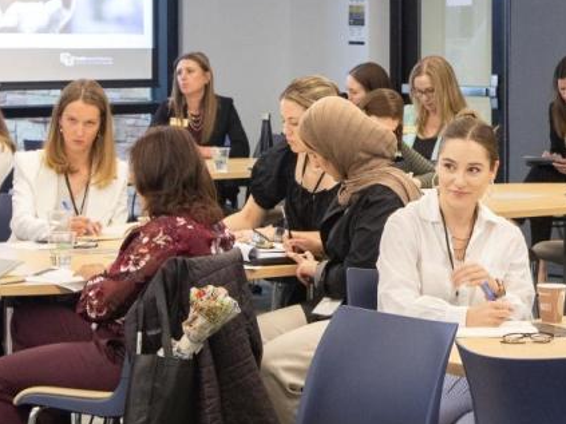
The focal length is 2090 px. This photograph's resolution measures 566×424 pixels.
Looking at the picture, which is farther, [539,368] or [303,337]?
[303,337]

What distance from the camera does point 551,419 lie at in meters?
4.01

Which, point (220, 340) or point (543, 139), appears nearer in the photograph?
point (220, 340)

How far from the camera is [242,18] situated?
13.4 meters

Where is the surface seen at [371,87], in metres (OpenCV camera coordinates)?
(0.42, -0.60, 9.99)

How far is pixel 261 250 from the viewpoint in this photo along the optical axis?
695cm

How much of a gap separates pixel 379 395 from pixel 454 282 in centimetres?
105

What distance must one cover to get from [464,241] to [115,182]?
222 centimetres

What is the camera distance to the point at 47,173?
7.55 metres

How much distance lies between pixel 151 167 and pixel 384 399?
142cm

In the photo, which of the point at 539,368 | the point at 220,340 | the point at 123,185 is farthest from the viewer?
the point at 123,185

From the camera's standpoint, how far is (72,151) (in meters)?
7.51

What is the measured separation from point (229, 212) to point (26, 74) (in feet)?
8.77

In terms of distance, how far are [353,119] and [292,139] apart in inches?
36.0

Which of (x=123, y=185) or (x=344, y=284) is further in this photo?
(x=123, y=185)

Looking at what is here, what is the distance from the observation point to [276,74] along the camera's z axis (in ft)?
44.7

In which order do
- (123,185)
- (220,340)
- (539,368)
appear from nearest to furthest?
1. (539,368)
2. (220,340)
3. (123,185)

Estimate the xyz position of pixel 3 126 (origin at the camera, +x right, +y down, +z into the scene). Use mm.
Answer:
(-1127, -347, 8602)

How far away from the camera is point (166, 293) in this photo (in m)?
5.42

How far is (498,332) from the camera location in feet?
16.6

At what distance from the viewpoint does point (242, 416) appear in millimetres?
5403

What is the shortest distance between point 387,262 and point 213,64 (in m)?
7.87

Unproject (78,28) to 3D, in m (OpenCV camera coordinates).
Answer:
(-1.23, -1.11, 12.80)
